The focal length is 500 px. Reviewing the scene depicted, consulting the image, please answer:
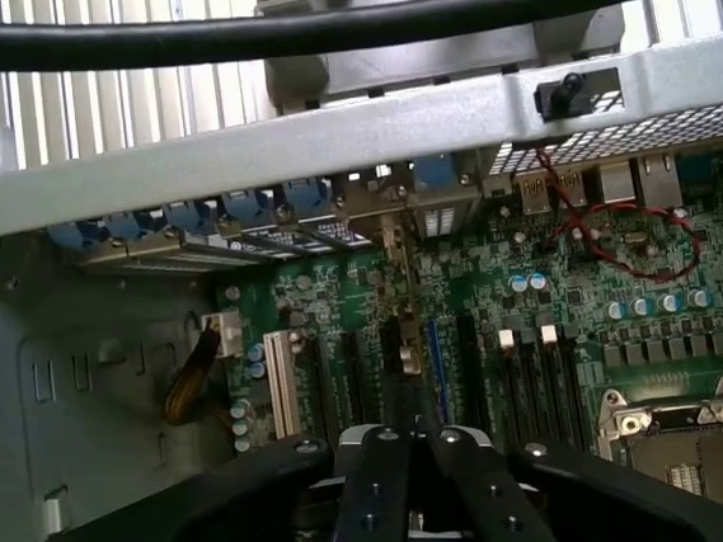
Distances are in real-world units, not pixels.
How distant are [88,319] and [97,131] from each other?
0.184 metres

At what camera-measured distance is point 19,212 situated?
13.5cm

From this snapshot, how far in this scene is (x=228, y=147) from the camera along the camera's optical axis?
0.418 ft

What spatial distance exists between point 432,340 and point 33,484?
0.597 ft

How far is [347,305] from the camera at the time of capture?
0.914 ft

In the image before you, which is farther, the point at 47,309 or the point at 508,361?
the point at 508,361

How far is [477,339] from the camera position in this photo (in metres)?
0.263

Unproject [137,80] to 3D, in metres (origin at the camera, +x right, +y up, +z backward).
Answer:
(-0.145, 0.124, -0.323)

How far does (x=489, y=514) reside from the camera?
0.262 ft

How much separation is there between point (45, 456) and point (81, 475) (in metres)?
0.019

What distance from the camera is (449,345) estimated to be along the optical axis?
268 mm

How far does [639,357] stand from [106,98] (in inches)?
13.91

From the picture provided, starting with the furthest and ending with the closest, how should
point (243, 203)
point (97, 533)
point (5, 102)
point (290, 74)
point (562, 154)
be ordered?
1. point (5, 102)
2. point (290, 74)
3. point (562, 154)
4. point (243, 203)
5. point (97, 533)

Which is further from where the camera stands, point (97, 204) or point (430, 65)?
point (430, 65)

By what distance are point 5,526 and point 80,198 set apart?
0.100 m

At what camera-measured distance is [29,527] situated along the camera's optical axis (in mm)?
155

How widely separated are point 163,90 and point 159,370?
18.5 centimetres

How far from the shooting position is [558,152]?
198mm

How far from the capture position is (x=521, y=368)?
0.258 metres

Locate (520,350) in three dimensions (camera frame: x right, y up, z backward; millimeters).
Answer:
(82, -41, -257)

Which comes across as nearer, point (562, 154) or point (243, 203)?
point (243, 203)

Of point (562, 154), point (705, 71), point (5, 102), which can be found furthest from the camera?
point (5, 102)

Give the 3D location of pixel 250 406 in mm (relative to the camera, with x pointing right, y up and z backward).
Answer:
(-62, -76, -281)
